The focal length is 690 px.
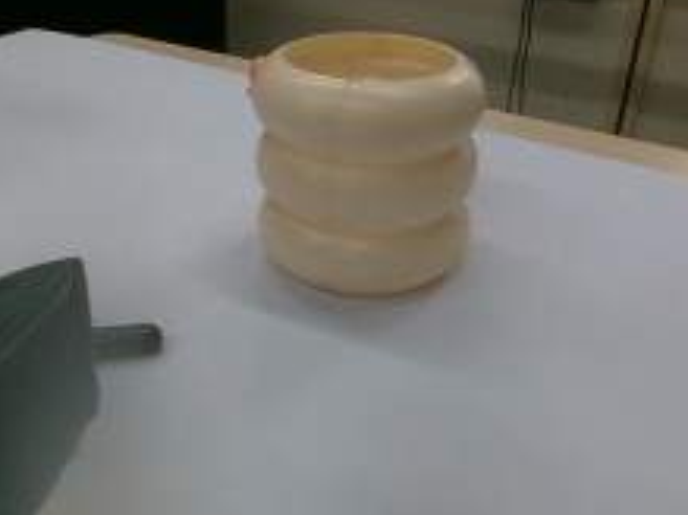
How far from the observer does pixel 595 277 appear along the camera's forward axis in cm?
32.7

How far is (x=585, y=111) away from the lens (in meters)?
1.53

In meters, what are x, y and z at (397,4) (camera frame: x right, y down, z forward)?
(0.129, -0.606, 1.610)

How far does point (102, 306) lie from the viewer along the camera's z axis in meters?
0.30

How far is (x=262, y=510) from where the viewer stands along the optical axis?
0.700 feet

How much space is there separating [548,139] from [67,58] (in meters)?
0.44

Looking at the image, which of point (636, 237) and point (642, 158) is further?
point (642, 158)

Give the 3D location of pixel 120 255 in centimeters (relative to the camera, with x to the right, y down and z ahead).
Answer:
(-11.0, -0.1, 33.8)

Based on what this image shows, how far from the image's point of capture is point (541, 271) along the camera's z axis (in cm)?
33.2

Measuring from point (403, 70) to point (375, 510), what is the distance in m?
0.20

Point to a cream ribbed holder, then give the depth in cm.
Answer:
(372, 161), 27.1 cm

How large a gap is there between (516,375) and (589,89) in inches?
54.72

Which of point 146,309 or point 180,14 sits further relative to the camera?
point 180,14

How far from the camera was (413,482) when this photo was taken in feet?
0.73

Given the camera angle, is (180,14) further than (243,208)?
Yes

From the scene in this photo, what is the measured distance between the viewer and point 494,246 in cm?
35.1

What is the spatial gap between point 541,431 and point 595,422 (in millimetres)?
21

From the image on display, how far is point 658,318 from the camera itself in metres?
0.30
